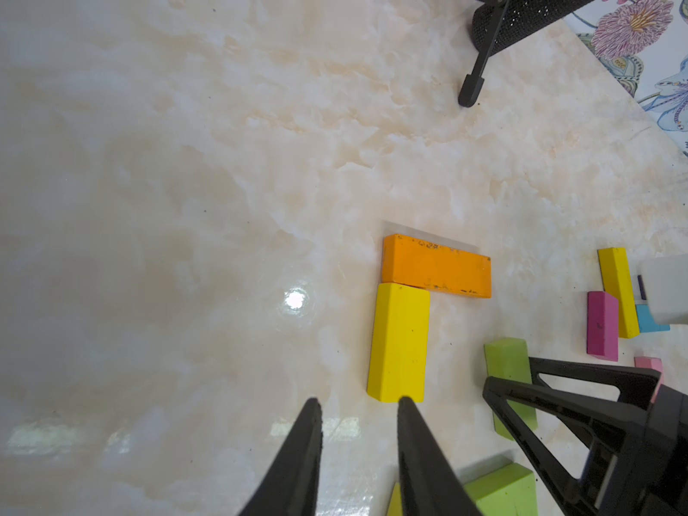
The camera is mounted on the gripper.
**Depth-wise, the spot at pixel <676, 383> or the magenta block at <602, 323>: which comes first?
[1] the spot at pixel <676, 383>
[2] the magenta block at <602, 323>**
2

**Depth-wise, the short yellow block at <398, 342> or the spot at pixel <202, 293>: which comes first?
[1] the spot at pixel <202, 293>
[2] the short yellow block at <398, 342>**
1

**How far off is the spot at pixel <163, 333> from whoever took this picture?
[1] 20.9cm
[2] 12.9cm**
2

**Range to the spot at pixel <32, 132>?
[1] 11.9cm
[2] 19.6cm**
1

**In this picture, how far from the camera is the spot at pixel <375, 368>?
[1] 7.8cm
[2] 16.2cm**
2

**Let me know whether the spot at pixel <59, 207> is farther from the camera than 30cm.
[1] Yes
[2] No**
2

